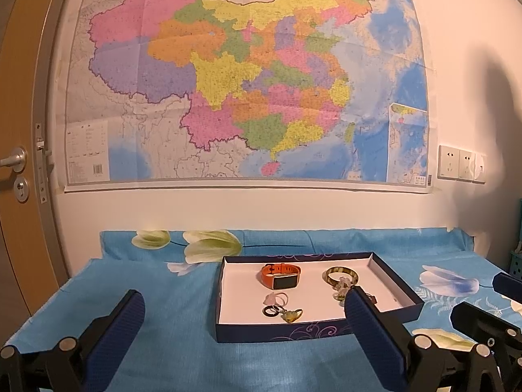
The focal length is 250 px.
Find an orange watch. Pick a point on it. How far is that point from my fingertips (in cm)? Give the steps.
Where the fingertips would meet: at (243, 284), depth ≈ 13.1 cm
Orange watch: at (283, 276), depth ≈ 38.7 cm
Forward = object depth - fingertip depth = 38.7 - 13.1 = 25.6 cm
Right of the fingertips ≈ 6.3 cm
Down from the fingertips ≈ 5.5 cm
Straight-line distance = sqrt(forward^2 + right^2 + down^2) = sqrt(25.6^2 + 6.3^2 + 5.5^2) = 26.9 cm
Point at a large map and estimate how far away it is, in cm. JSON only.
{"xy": [276, 69], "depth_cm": 43.9}
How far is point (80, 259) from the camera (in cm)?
56.4
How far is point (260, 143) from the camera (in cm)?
48.8
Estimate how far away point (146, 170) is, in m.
0.502
